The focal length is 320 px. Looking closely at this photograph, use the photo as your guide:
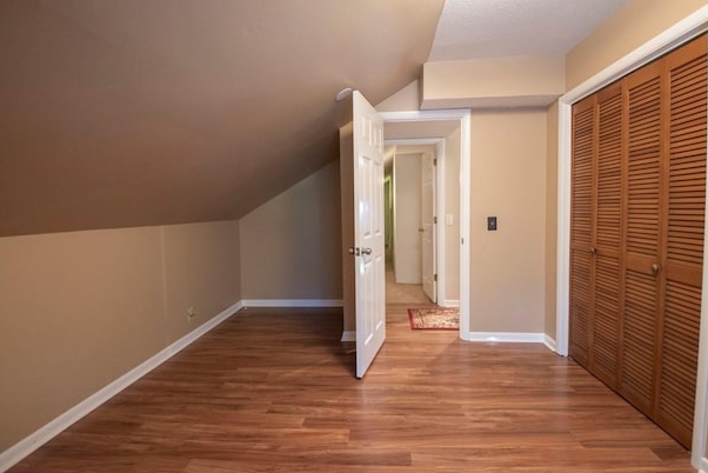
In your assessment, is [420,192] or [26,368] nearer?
[26,368]

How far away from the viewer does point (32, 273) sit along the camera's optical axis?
1.60 m

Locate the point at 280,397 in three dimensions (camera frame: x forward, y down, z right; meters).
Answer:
(2.00, 1.00, -0.45)

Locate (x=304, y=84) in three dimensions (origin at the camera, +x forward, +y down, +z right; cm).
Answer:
(186, -89, -29)

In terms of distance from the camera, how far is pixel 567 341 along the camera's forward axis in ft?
7.99

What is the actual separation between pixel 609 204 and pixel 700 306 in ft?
2.51

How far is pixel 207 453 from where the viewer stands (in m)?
1.55

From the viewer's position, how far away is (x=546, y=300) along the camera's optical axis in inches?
104

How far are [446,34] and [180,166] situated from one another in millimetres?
1835

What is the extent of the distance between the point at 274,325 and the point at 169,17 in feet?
9.17

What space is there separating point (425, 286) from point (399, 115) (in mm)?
2569

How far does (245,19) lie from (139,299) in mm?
2001

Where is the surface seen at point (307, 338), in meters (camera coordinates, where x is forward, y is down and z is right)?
(2.95, 0.93, -0.42)

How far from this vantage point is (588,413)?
5.79 ft

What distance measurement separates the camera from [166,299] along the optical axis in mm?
2574

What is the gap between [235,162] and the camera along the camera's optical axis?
2321mm

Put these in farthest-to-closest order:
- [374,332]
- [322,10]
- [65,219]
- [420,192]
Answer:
[420,192] > [374,332] > [65,219] > [322,10]

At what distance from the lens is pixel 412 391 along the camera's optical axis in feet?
6.65

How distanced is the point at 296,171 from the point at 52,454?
2620 mm

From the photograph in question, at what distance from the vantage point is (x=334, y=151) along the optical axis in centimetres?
338

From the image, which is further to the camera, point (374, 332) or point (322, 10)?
point (374, 332)

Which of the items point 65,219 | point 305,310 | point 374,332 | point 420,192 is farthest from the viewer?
point 420,192

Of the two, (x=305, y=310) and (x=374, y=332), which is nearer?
(x=374, y=332)
